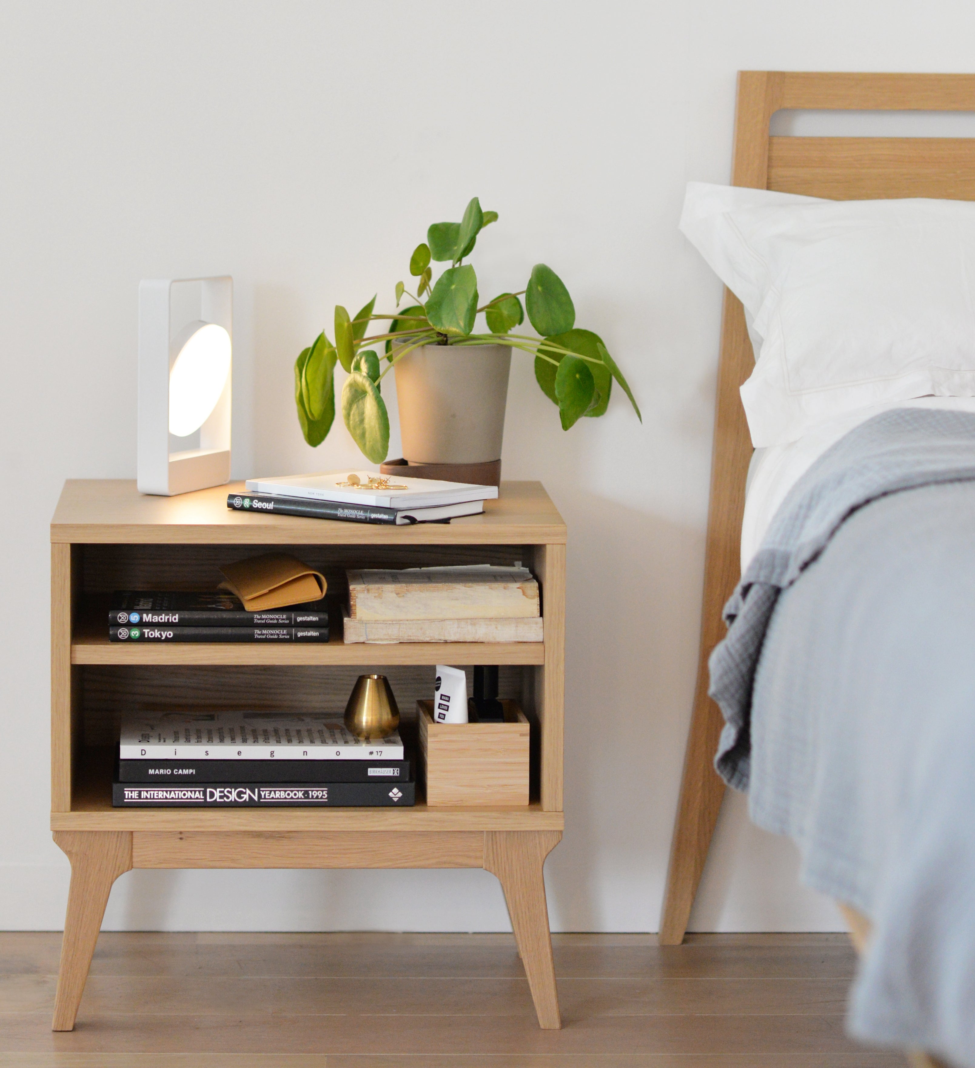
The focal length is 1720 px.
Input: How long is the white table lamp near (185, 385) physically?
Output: 0.7ft.
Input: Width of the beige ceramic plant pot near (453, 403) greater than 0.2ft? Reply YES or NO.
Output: YES.
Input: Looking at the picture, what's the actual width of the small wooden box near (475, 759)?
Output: 0.3ft.
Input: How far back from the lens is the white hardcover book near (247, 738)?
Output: 5.6ft.
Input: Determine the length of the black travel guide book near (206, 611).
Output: 0.7ft.
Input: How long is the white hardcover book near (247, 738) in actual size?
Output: 0.9ft.
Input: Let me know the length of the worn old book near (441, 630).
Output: 0.6ft.
